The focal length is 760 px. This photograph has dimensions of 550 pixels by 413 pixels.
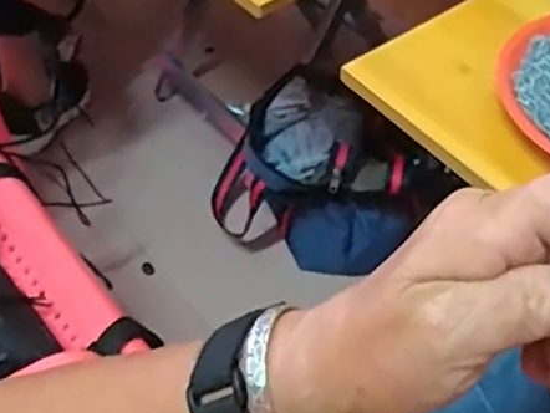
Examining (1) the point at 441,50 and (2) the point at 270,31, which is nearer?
(1) the point at 441,50

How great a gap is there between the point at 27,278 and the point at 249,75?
0.717 m

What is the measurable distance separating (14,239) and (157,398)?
0.482 meters

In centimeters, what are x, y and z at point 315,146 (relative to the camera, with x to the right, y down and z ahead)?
(5.5, -8.2, 102.1)

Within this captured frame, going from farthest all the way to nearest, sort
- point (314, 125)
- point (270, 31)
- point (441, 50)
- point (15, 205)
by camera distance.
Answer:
point (270, 31) > point (314, 125) > point (15, 205) > point (441, 50)

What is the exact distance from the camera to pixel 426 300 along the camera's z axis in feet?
0.778

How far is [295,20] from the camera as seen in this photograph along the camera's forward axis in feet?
4.280

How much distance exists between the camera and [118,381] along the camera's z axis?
0.326m

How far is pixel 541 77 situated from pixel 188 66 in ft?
2.771

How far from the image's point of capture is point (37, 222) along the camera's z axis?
766mm

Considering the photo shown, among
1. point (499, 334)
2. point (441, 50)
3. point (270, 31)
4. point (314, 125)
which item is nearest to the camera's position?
point (499, 334)

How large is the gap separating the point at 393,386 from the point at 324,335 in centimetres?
3.4

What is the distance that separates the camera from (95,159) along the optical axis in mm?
1266

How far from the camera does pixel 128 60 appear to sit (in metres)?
1.815

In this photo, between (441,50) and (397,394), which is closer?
(397,394)

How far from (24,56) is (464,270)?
100.8cm

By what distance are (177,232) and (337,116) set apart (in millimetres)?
346

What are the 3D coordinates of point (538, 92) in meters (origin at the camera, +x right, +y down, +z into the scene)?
(0.200, -0.087, 0.571)

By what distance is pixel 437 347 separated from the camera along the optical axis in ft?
0.762

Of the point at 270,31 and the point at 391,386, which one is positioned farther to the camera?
the point at 270,31

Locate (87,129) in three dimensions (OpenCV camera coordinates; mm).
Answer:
(-325, -134, 1309)

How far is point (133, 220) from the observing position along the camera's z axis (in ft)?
3.945

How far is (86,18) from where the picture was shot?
5.895ft
